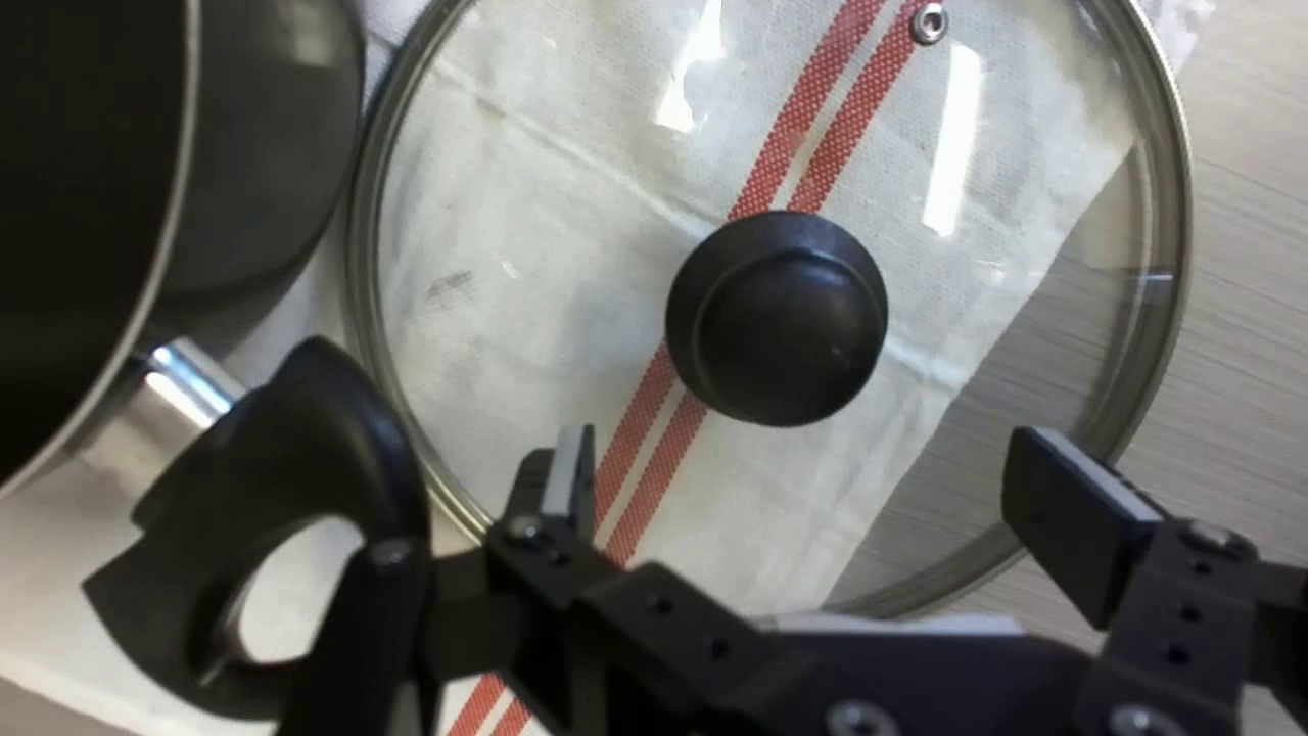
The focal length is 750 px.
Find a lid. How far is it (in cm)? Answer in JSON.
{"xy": [805, 354], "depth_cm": 18.5}
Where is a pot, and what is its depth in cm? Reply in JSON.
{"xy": [184, 100], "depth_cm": 12.1}
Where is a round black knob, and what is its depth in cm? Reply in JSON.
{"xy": [779, 313], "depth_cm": 18.2}
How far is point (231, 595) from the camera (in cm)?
15.2
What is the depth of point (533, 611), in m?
0.11
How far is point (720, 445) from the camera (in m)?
0.26
